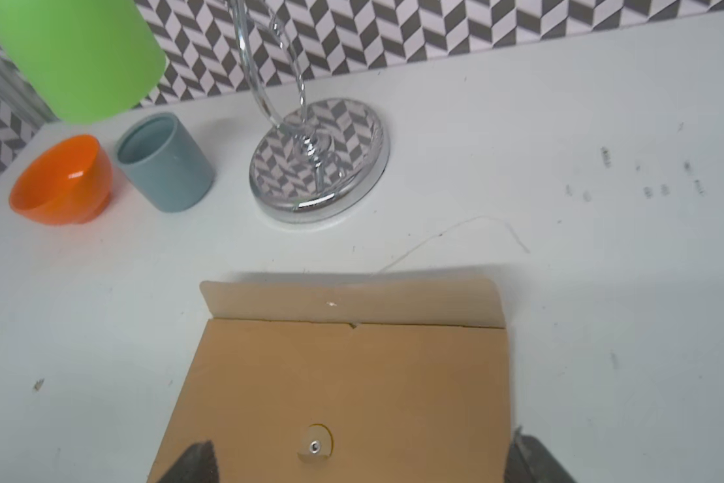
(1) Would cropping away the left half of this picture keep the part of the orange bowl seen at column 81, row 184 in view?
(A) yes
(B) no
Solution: B
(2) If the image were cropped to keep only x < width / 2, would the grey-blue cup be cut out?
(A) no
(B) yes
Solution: A
